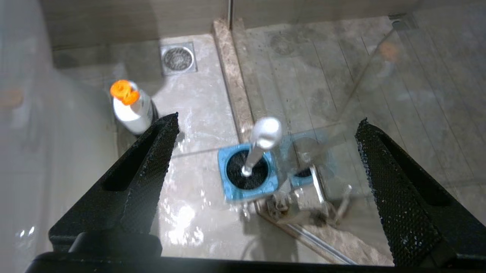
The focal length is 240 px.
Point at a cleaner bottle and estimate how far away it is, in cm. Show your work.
Location: (133, 108)
Edges: (117, 119), (143, 91)
Apparent span = sqrt((143 - 117)**2 + (119 - 91)**2) = 38 px
Actual span ~ 6.4 cm
Depth = focal length * actual span / apparent span = 240 * 6.4 / 38 = 40.4 cm
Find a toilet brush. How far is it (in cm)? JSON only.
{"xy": [262, 142], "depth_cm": 19.9}
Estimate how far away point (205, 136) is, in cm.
64.5
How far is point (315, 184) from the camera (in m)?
0.30
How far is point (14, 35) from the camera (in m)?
0.25
